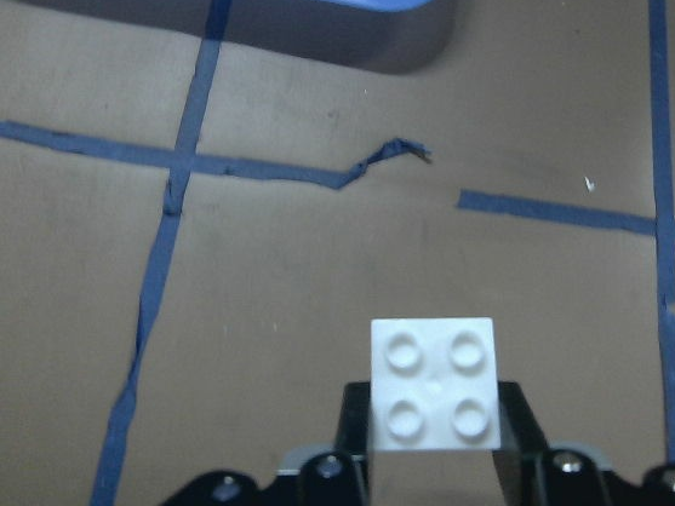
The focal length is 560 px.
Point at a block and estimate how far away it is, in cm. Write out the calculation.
Position in the image: (434, 375)
Opposite edges: (435, 318), (435, 449)
Apparent size = 449 - 318 = 131 px
Real size ≈ 3.1 cm
Distance = focal length · real size / apparent size = 560 · 3.1 / 131 = 13.3 cm
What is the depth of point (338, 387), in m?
0.25
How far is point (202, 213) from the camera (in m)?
0.27
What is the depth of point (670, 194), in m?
0.29
